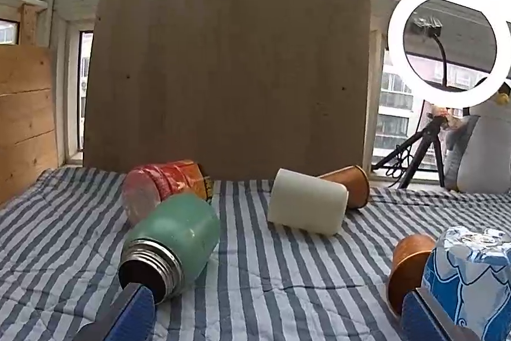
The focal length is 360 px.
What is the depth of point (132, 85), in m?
0.619
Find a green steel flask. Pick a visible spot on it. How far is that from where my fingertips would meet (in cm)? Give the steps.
Where the fingertips would meet: at (278, 280), depth ≈ 13.1 cm
Green steel flask: at (165, 251), depth ≈ 27.9 cm
Forward = object depth − fingertip depth = 27.9 − 13.1 = 14.8 cm
Right of the fingertips ≈ -9.2 cm
Down from the fingertips ≈ 1.8 cm
Distance = √(forward² + right² + down²) = √(14.8² + (-9.2)² + 1.8²) = 17.5 cm
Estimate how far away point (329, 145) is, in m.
0.674
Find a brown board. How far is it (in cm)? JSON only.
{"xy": [246, 79], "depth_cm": 64.0}
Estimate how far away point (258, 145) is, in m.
0.660
